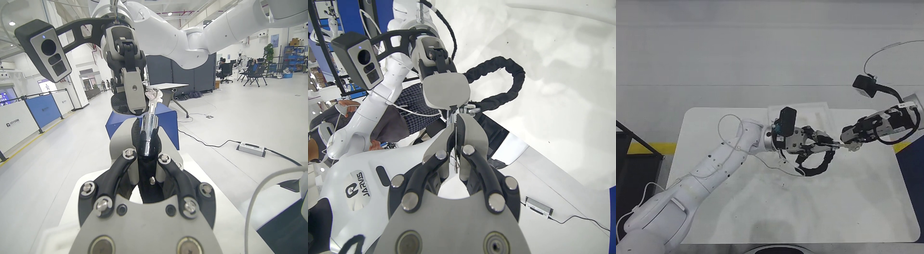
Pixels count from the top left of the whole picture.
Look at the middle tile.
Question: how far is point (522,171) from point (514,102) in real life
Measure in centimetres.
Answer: 117

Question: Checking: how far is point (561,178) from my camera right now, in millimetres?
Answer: 1002

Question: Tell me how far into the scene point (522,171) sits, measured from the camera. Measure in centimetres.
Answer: 127

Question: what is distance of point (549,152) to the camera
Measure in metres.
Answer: 0.42

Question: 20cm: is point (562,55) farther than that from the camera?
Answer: Yes.

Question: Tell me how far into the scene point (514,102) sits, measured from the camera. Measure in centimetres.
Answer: 44

